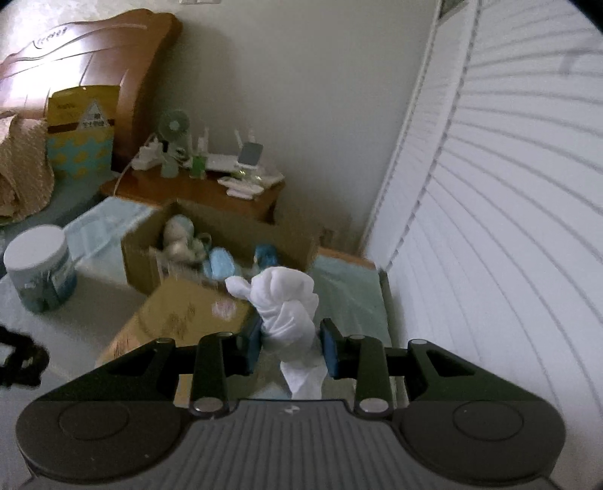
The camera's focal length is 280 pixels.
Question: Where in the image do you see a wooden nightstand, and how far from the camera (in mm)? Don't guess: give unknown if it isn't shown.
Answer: column 196, row 192, 723 mm

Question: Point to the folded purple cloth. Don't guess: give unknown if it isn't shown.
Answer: unknown

